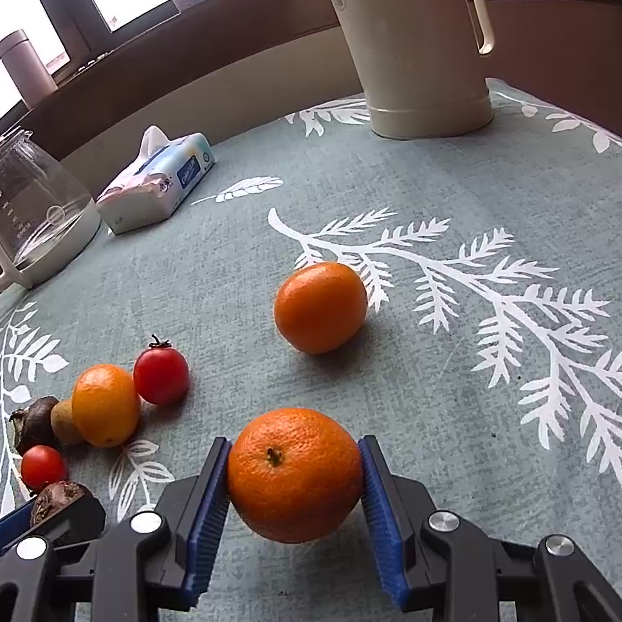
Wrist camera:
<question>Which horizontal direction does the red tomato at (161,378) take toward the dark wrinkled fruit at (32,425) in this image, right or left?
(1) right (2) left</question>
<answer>2</answer>
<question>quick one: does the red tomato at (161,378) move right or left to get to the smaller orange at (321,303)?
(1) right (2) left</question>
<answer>1</answer>
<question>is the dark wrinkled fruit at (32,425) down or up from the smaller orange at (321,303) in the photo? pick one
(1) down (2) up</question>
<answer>1</answer>
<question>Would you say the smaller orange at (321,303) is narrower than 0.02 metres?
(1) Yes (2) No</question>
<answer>2</answer>
